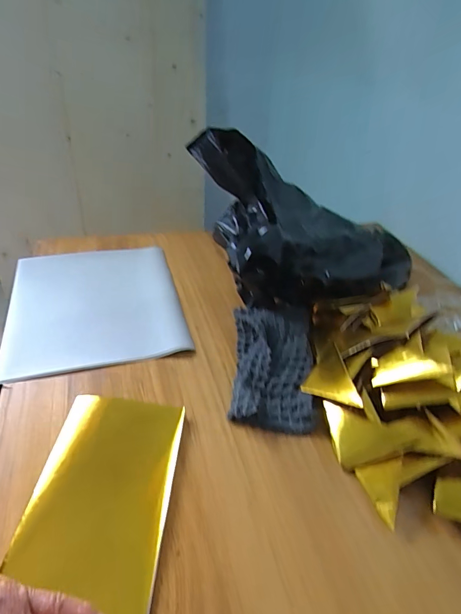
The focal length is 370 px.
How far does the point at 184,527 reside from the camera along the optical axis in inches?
11.43

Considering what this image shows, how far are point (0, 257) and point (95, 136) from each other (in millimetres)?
410

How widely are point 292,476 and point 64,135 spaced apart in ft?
3.194

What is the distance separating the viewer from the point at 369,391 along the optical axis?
14.68 inches

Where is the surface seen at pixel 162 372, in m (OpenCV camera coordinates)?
(-0.077, 0.073, 0.412)

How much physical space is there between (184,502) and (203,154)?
0.448m

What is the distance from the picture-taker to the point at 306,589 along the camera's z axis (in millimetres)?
265

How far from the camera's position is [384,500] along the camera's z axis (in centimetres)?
31.1

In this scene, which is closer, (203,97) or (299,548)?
(299,548)

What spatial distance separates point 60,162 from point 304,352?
2.978ft

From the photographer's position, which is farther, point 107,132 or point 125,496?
point 107,132

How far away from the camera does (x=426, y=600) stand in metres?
0.263

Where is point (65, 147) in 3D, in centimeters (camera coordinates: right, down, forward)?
(-43.1, -41.8, 96.0)

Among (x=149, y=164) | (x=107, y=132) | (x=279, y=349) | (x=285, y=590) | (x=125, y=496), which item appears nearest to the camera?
(x=285, y=590)

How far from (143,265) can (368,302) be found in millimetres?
324

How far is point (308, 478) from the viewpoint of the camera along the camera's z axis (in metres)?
0.333

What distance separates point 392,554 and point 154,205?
1.061 m

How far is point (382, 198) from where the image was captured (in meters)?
1.543

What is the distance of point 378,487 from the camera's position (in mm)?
318

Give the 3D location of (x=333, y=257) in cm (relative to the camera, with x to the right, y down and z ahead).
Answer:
(13.9, -6.6, 49.3)

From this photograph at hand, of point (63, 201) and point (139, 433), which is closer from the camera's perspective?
point (139, 433)

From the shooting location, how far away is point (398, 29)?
965mm

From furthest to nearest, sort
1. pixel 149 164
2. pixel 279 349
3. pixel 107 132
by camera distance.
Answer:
pixel 149 164
pixel 107 132
pixel 279 349
